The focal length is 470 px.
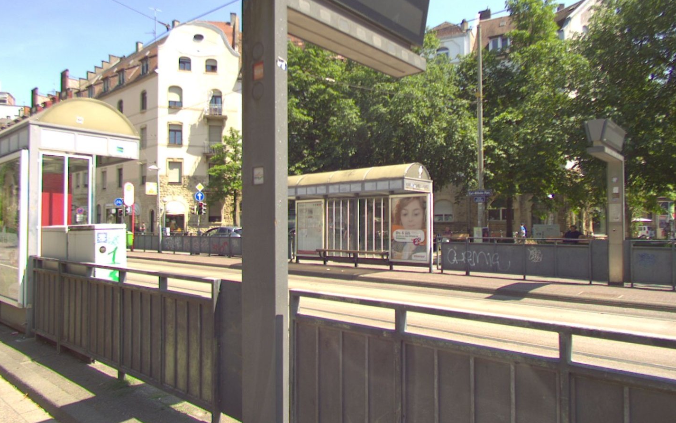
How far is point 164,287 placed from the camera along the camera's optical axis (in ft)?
36.1

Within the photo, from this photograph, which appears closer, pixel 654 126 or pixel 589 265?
pixel 589 265

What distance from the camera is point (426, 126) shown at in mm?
23948

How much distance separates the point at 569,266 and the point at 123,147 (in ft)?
30.8

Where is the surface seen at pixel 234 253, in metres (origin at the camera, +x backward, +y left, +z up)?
(-18.61, 4.12, -1.62)

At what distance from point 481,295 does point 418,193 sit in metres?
3.92

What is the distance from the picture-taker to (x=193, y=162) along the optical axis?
4386 centimetres

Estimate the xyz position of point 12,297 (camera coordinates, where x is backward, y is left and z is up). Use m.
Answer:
(-5.72, 4.04, -1.04)

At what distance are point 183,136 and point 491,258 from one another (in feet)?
123

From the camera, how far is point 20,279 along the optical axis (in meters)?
5.51

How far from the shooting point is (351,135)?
25.7 m

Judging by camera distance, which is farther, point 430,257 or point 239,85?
point 430,257

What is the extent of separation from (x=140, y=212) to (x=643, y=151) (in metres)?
40.7

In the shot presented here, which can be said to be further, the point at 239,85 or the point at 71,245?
the point at 71,245

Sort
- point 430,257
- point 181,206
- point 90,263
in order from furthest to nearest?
1. point 181,206
2. point 430,257
3. point 90,263

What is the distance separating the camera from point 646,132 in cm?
1675

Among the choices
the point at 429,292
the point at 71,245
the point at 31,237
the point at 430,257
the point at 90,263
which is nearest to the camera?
the point at 90,263

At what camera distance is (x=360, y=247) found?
2663 centimetres

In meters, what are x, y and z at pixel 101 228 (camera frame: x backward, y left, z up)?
(-4.54, 2.31, -0.16)

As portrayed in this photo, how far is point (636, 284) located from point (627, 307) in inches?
80.1

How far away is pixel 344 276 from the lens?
40.8ft

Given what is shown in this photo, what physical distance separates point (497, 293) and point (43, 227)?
813cm

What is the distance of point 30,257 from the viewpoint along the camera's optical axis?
5547mm
